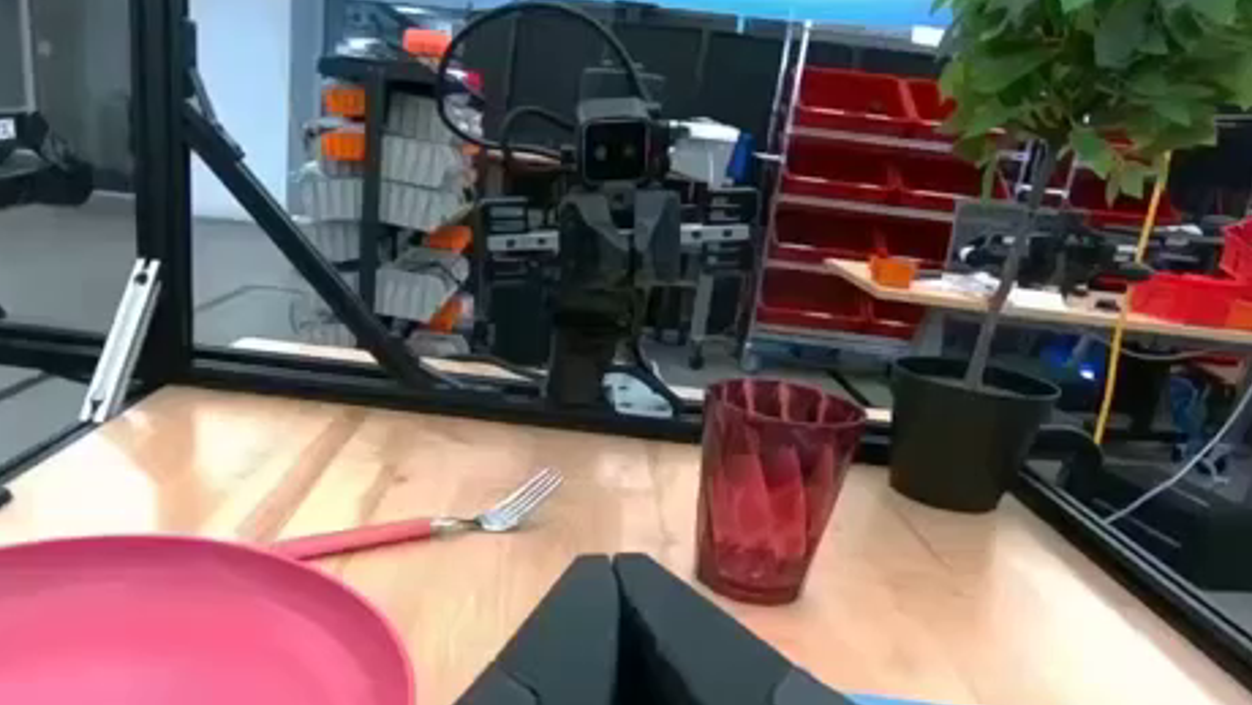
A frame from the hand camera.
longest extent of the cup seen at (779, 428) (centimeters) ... 12.9
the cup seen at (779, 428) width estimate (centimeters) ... 7.3
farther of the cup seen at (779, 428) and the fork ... fork
